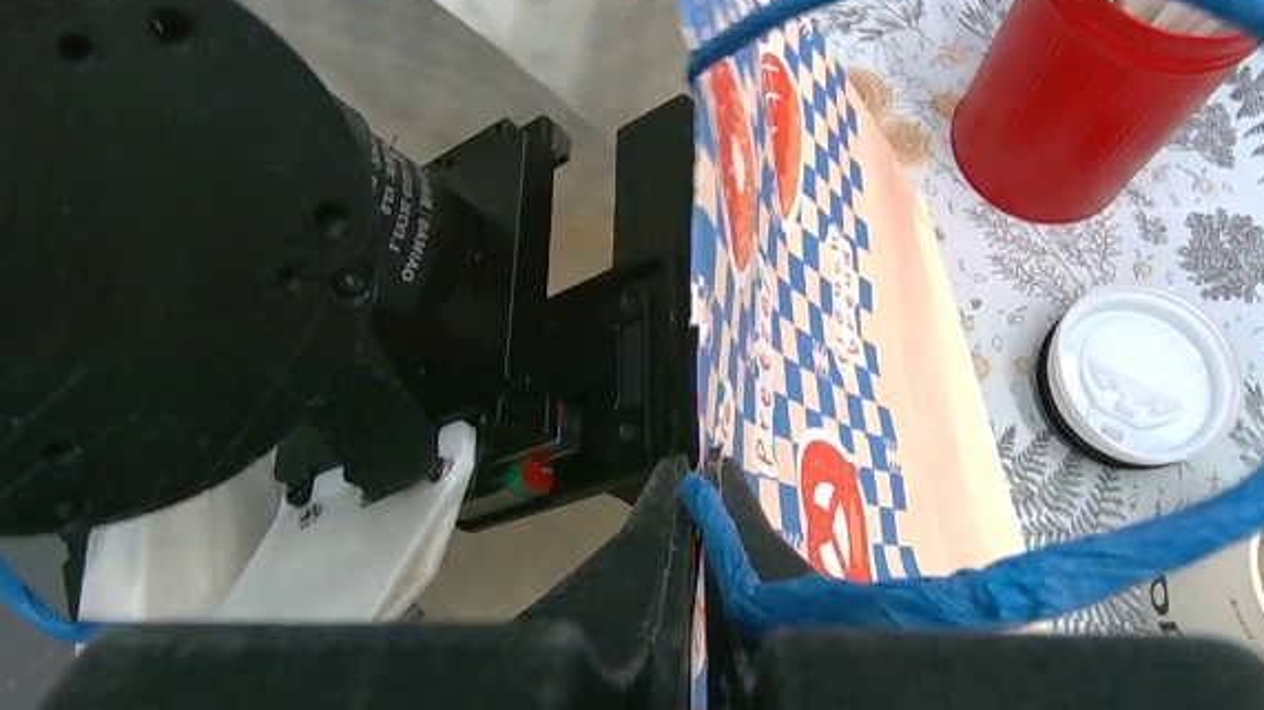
Measure the width of the white lid at pixel column 1143, row 377 from the image. Tell me briefly.

Something like 0.095 m.

